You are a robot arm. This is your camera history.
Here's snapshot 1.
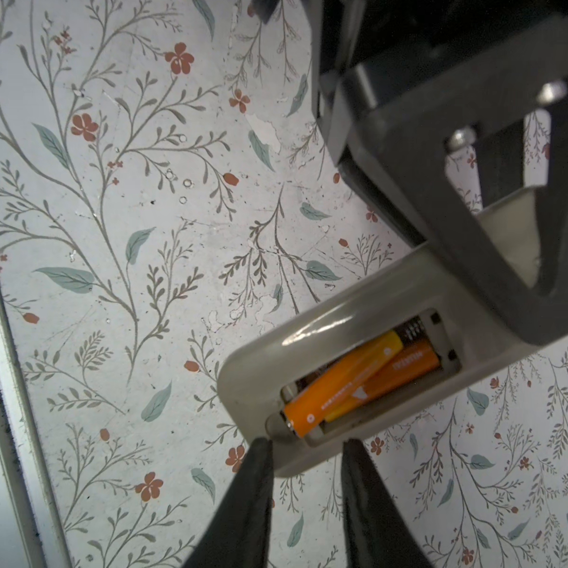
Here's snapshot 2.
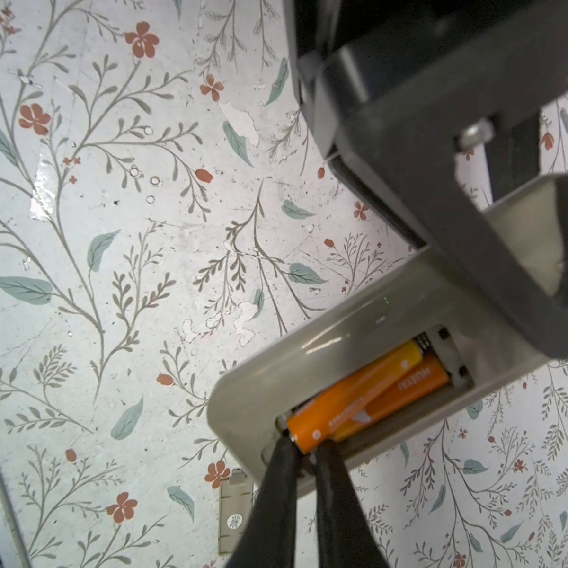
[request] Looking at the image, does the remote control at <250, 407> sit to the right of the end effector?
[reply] no
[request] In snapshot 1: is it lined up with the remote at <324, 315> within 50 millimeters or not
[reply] yes
